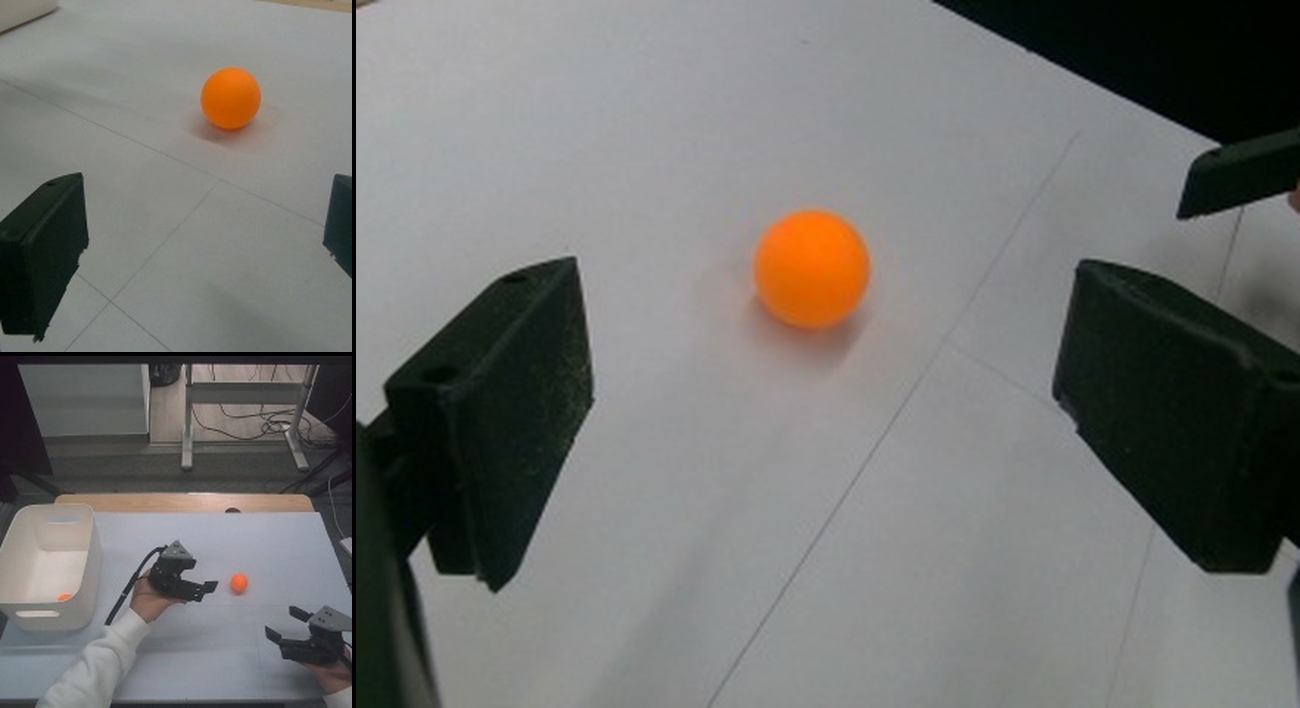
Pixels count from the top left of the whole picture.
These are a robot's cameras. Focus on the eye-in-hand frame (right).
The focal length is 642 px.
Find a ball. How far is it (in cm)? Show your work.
Position in the image: (808, 266)
Opposite edges: (811, 210), (811, 331)
Size in the image = 331 − 210 = 121 px
True size ≈ 4.0 cm
Depth = focal length × true size / size in the image = 642 × 4.0 / 121 = 21.2 cm
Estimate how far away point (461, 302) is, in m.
0.212
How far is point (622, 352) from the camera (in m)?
0.213
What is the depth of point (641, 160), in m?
0.269
